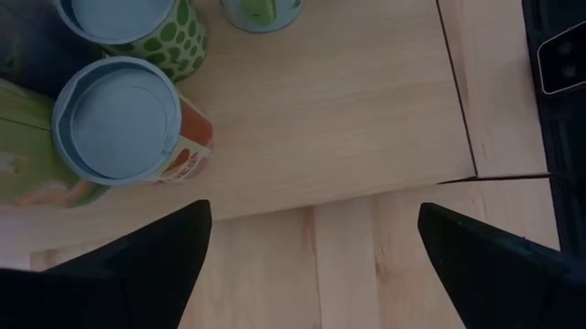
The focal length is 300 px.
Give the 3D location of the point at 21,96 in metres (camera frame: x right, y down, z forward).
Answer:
(-0.130, -0.034, 0.139)

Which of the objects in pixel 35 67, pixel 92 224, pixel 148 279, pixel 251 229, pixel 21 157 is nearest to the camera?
pixel 148 279

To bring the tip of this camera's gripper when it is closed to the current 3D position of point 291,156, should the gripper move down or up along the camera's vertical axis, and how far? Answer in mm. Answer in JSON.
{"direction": "up", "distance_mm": 26}

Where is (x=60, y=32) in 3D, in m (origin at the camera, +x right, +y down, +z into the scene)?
(-0.132, -0.076, 0.165)

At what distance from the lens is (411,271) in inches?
9.21

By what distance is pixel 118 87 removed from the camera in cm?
14.9

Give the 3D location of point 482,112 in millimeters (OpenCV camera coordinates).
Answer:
(160, -46, 251)

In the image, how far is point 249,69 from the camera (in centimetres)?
20.7

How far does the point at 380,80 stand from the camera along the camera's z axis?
20.8 centimetres

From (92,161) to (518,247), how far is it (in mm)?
174

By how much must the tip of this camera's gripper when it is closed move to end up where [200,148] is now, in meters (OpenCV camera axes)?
(-0.067, -0.030, 0.066)

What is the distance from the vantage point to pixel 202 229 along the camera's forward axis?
0.318ft

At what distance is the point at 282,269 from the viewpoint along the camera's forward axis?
0.758ft

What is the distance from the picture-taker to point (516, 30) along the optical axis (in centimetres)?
25.7

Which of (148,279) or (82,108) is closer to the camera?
(148,279)

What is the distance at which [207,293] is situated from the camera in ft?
0.745

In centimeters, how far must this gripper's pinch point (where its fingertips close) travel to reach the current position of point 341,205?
13.0

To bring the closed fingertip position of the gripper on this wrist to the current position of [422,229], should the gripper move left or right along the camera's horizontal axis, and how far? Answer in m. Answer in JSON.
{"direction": "right", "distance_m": 0.036}

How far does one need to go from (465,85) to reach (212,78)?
209 mm

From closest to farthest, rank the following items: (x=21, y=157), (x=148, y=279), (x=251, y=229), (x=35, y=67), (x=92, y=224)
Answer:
1. (x=148, y=279)
2. (x=21, y=157)
3. (x=35, y=67)
4. (x=92, y=224)
5. (x=251, y=229)

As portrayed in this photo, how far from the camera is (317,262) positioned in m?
0.232

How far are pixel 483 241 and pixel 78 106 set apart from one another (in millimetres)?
182

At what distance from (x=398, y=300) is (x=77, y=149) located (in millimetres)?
237

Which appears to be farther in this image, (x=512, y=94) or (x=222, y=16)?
(x=512, y=94)

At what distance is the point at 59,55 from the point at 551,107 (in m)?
0.345

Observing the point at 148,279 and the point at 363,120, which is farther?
the point at 363,120

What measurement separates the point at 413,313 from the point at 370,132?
14.7 cm
